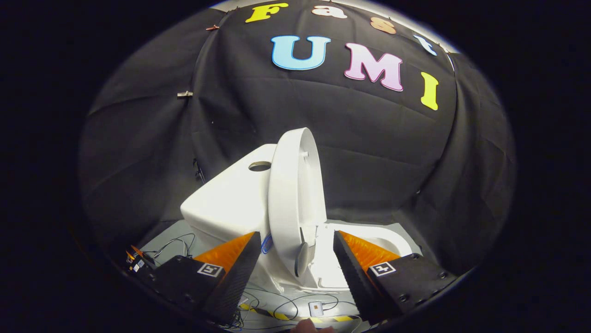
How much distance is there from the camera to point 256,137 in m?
0.871

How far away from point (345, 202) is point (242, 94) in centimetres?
111.8

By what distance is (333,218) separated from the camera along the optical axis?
1200 millimetres

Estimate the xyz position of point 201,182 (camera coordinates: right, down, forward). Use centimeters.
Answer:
(-82.3, 13.8, 103.7)

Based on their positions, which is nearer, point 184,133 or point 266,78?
point 266,78

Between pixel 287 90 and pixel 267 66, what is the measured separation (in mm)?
219

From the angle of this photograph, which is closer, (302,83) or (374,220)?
(302,83)

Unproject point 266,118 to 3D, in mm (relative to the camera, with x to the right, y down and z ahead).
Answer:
(-195, -334, 804)

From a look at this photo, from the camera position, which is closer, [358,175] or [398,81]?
[398,81]

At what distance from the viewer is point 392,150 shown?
814mm

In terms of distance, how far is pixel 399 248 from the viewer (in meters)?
0.446

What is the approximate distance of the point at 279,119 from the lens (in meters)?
0.804

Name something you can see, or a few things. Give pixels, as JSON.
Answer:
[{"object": "white tank", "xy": [230, 203]}, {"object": "small white box", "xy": [316, 309]}]

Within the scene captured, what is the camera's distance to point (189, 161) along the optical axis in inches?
35.34

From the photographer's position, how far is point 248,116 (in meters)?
0.809

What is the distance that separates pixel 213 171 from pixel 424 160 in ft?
5.263

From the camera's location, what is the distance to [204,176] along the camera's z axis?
1.014 meters

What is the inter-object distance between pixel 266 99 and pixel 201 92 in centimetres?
49.8
